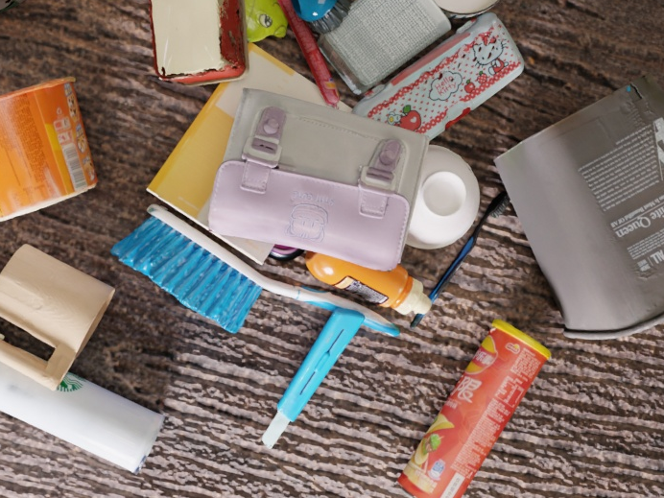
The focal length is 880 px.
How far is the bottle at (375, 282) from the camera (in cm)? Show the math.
Edge pixels: (306, 254), (431, 304)
Real size ≈ 14.7 cm
Size in pixels = √((431 − 306)² + (304 − 254)²) = 135 px
Depth = focal length × real size / size in pixels = 880 × 14.7 / 135 = 95.8 cm
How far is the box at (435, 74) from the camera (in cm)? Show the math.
Edge pixels: (362, 116), (498, 18)
Real size ≈ 18.4 cm
Size in pixels = √((498 − 362)² + (116 − 18)²) = 168 px
Depth = focal length × real size / size in pixels = 880 × 18.4 / 168 = 96.4 cm
